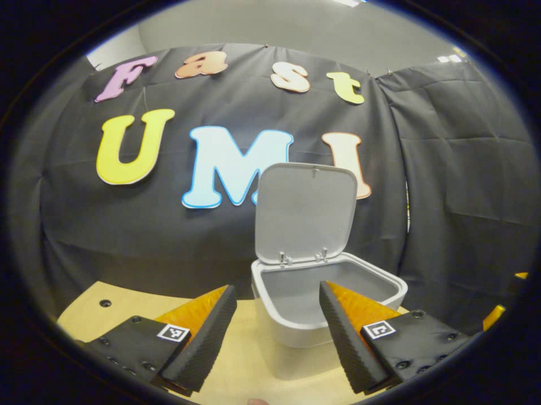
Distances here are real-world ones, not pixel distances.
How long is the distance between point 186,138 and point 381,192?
0.869 meters

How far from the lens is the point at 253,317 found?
1.572ft

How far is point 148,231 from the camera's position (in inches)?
20.09

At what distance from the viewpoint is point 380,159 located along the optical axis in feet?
2.463

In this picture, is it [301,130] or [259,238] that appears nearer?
[259,238]

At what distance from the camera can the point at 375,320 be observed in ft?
0.221

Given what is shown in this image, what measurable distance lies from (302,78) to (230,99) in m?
0.410

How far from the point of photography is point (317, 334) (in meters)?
0.134

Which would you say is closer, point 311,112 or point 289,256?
point 289,256

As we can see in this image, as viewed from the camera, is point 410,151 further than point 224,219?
Yes

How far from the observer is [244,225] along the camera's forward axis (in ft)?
1.939

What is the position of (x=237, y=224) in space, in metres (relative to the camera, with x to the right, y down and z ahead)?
(-0.109, 0.081, 0.583)

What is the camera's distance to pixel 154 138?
531 millimetres

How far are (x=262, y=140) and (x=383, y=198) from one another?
0.618 m

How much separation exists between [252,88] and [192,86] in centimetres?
26.5

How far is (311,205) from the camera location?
1.115 ft

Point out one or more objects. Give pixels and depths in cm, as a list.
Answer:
- grey desktop bin (310, 326): 13.7 cm

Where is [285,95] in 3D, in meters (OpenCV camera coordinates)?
(0.062, -0.546, 0.673)
